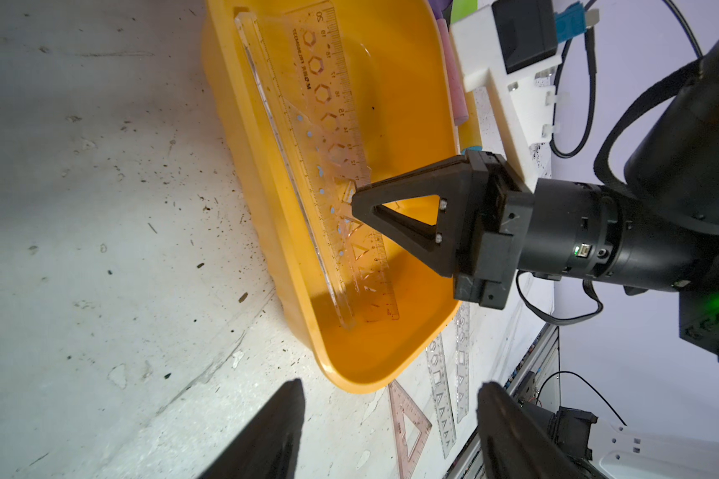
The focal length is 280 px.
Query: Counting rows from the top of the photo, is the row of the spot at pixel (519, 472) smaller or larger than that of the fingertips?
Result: Larger
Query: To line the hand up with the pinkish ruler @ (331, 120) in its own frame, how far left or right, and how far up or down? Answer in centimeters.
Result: Left 4.7 centimeters / up 6.6 centimeters
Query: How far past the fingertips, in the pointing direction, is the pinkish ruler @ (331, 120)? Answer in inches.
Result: 6.3 inches
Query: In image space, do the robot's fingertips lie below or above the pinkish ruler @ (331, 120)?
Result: Below
